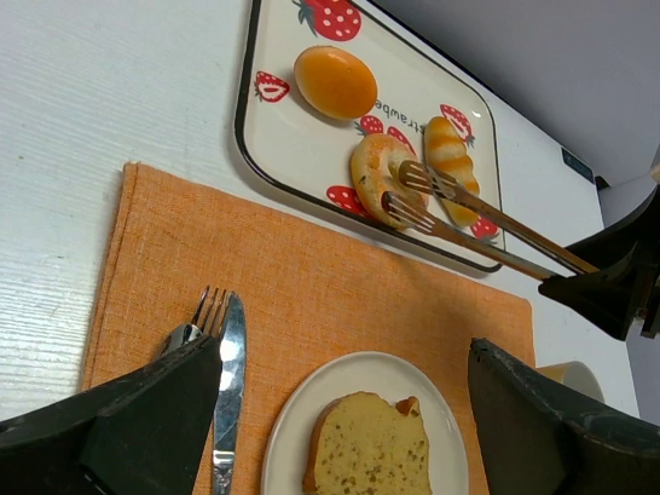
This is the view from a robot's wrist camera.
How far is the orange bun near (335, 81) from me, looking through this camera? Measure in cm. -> approximately 42.8 cm
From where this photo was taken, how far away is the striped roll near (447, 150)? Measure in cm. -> approximately 52.6 cm
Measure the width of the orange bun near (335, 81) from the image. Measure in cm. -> approximately 7.8 cm
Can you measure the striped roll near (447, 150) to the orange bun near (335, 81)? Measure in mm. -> approximately 158 mm
